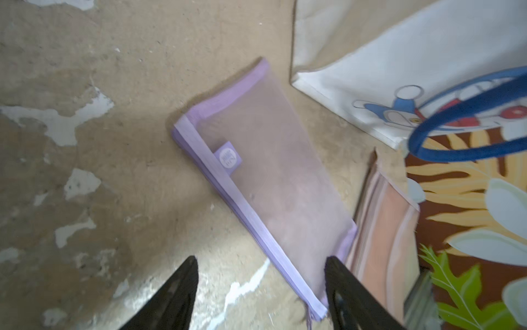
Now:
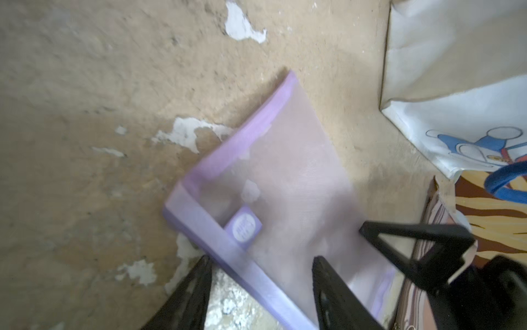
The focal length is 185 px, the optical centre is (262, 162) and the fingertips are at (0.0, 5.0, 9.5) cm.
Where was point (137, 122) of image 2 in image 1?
out of view
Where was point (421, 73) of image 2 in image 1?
[326, 40]
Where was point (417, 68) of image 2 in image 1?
[322, 35]
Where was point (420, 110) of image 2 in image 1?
[332, 80]
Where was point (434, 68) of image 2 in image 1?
[334, 34]
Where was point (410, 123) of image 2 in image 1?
[332, 96]
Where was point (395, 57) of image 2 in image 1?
[302, 28]
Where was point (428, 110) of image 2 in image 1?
[338, 79]
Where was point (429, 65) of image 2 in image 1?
[332, 31]
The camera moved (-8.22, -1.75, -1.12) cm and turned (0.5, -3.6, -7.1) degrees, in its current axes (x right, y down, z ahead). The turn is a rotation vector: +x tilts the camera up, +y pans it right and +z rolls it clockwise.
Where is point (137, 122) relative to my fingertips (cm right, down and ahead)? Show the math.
In image 1: out of view, so can't triangulate
Estimated depth ≈ 8.3 cm
Right of the camera = (x − centre x) × depth ÷ focal length = (137 − 262) × 8.3 ÷ 185 = -5.6 cm
Down from the camera = (y − centre y) × depth ÷ focal length = (122 − 162) × 8.3 ÷ 185 = -1.8 cm
From the fingertips = (right, down, depth) − fingertips = (-5.6, -1.8, 8.3) − (0.0, 5.0, 9.5) = (-5.6, -6.8, -1.2) cm
Would the fingertips close on that exact spot? no
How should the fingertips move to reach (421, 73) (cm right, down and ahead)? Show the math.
In image 1: (326, 40)
Lens distortion: small
Corrected for the turn = (326, 40) rotated by (-0.5, 3.6, 7.1) degrees = (354, 49)
Disparity in x = 354 − 421 = -67 px
Pixels from centre = 354 − 262 = 92 px
Depth = (focal length × move right − pixels from centre × move ahead) ÷ disparity = (185 × (-8.22) − 92 × (-1.12)) ÷ (-67) = (-1520.7 − (-103.04)) ÷ (-67) = -1417.66 ÷ (-67) = 21.2 cm
Right of the camera ≈ 18.3 cm
Down from the camera ≈ -9.7 cm
From the fingertips = (right, down, depth) − fingertips = (18.3, -9.7, 21.2) − (0.0, 5.0, 9.5) = (18.3, -14.7, 11.7) cm
Would the fingertips close on that exact spot? no
